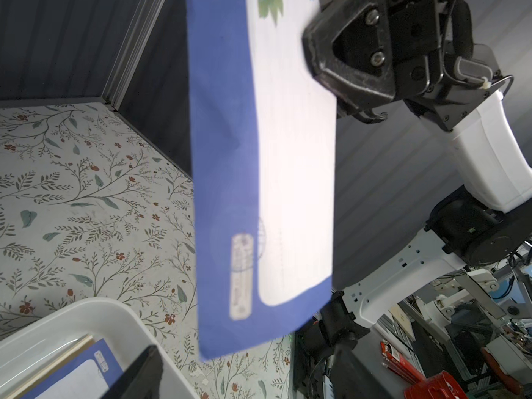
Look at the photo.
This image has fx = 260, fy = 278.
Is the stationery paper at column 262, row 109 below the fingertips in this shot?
no
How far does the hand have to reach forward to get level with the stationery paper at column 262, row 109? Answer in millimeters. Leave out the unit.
26
